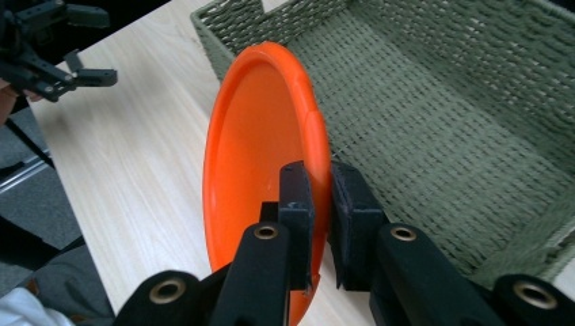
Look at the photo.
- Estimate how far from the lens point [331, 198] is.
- About 9.1 centimeters.
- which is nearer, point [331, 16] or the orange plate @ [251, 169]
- The orange plate @ [251, 169].
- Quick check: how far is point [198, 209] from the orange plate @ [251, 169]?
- About 16.5 centimeters.
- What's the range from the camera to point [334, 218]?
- About 8.7 centimeters.
